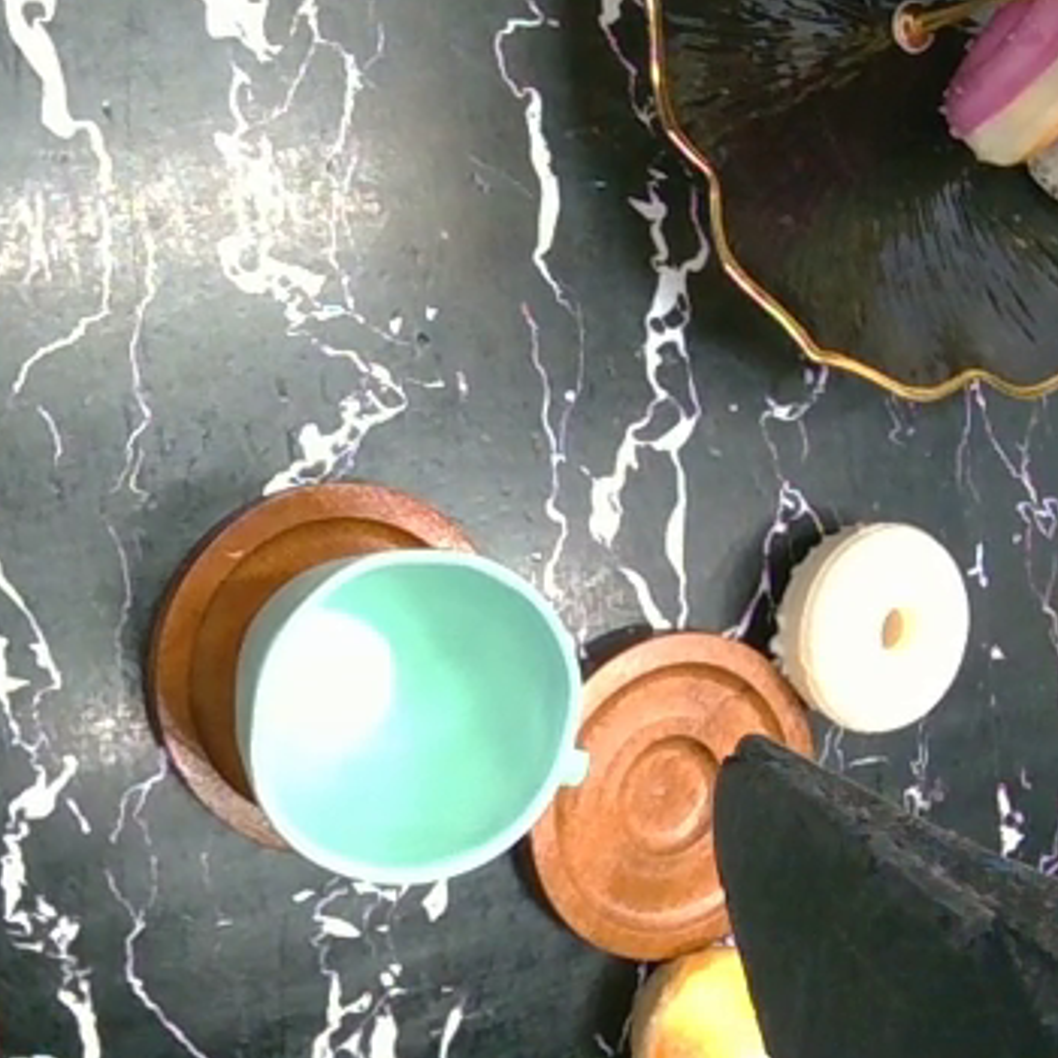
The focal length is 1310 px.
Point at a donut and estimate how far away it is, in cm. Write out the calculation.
Position in the image: (878, 600)
Edge pixels: (806, 696), (948, 555)
Size in the image = √((948 − 806)² + (696 − 555)²) = 200 px
Physical size ≈ 6.9 cm
Depth = focal length × physical size / size in the image = 1310 × 6.9 / 200 = 45.2 cm
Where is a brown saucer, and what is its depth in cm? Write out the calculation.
Position in the image: (690, 690)
Edge pixels: (593, 941), (736, 641)
Size in the image = √((736 − 593)² + (941 − 641)²) = 332 px
Physical size ≈ 10.8 cm
Depth = focal length × physical size / size in the image = 1310 × 10.8 / 332 = 42.6 cm
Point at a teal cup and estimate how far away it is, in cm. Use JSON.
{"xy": [406, 681], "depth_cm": 38.5}
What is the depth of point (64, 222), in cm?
34.8
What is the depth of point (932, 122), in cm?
43.4
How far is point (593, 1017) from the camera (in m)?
0.441
